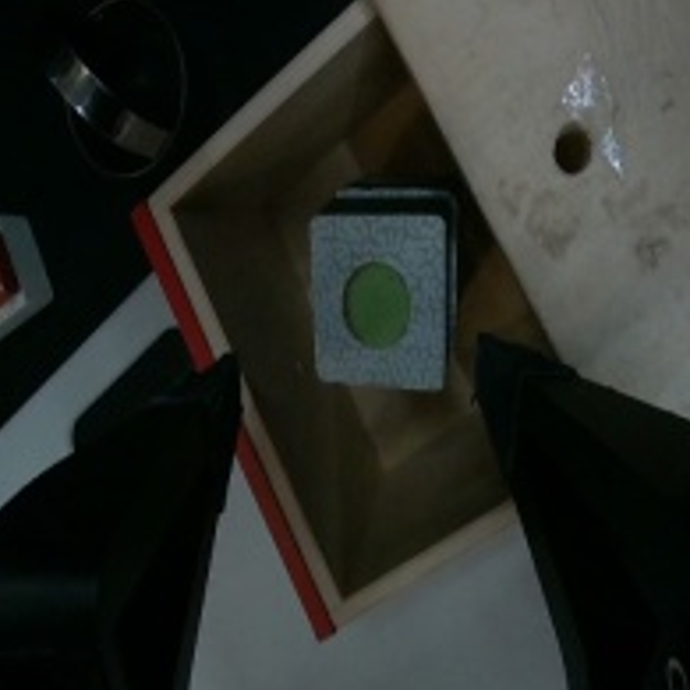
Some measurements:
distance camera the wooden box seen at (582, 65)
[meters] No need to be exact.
Maybe 0.13 m.
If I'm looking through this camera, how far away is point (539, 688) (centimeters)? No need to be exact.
About 26 cm from the camera.
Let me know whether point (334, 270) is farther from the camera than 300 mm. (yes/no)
no
